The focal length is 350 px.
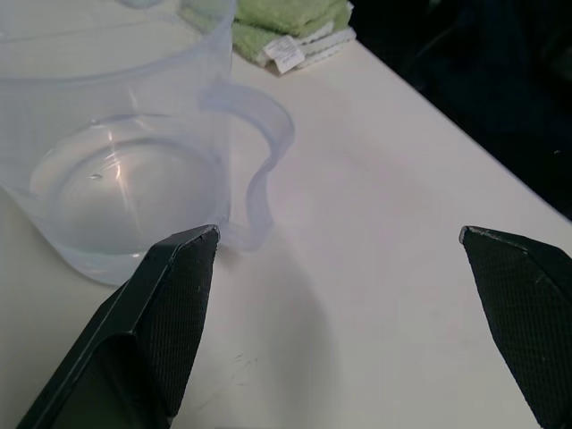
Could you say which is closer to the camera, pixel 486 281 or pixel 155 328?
pixel 155 328

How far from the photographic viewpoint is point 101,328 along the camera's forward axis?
5.7 centimetres

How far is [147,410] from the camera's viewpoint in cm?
6.1

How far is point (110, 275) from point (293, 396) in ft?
0.302

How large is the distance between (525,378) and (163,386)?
70mm

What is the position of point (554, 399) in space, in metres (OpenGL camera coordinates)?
(0.051, -0.035, -0.065)

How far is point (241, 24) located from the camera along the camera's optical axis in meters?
0.295

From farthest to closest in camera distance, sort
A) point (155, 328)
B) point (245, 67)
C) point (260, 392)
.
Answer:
point (245, 67), point (260, 392), point (155, 328)

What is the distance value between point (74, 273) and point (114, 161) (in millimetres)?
65

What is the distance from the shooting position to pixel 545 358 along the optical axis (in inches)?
2.57

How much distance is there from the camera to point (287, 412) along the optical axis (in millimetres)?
139

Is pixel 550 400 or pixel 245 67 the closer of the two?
pixel 550 400

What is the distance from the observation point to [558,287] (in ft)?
0.216

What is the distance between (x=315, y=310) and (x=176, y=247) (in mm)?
107

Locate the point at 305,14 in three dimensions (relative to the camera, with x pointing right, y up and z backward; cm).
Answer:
(1.9, 16.5, -29.1)

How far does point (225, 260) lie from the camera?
174mm

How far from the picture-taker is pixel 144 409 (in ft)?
0.200
